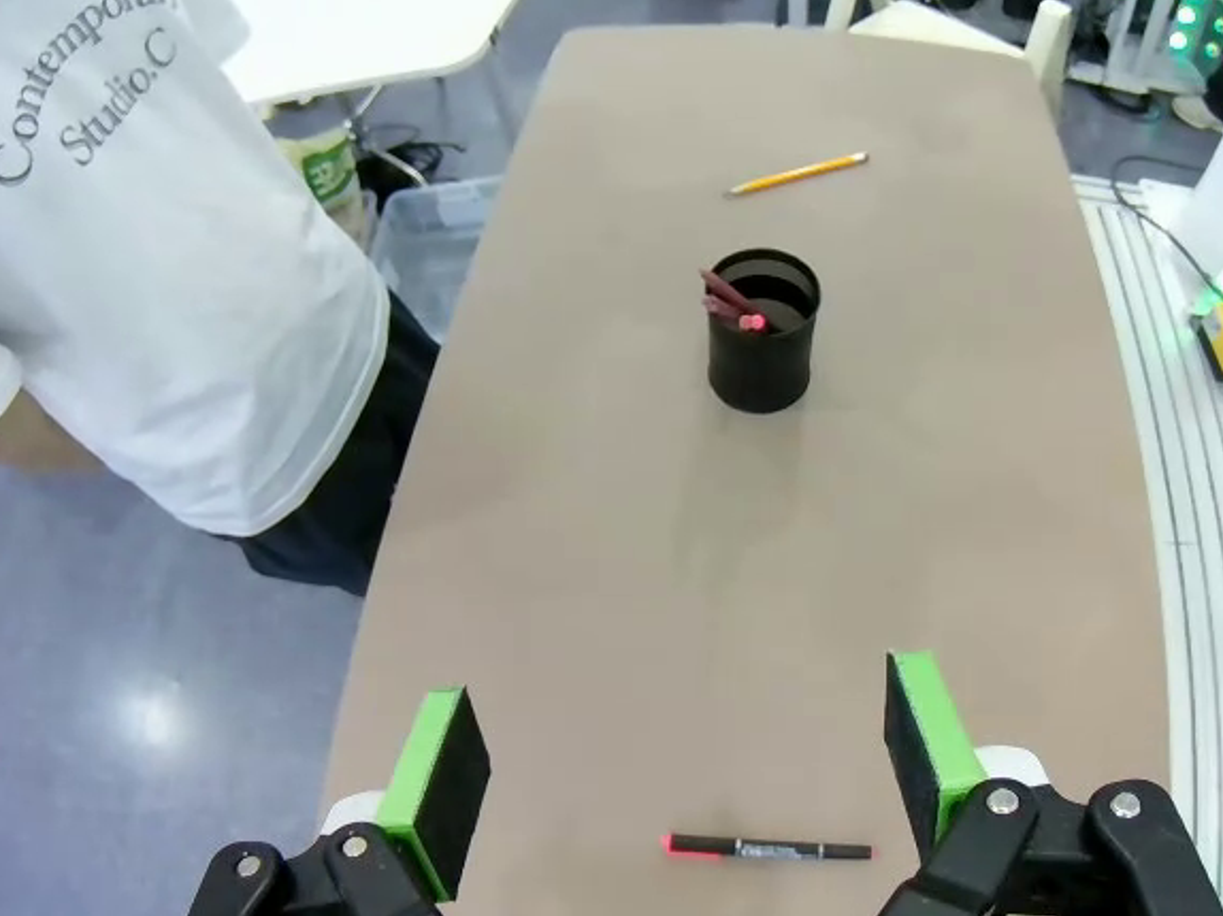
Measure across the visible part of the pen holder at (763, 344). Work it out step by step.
Physical size ≈ 12.5 cm
Edge pixels: (749, 412), (772, 250)
Size in the image = √((772 - 749)² + (412 - 250)²) = 164 px
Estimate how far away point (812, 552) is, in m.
0.54
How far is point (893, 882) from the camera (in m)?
0.43
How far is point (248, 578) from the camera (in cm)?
158.5
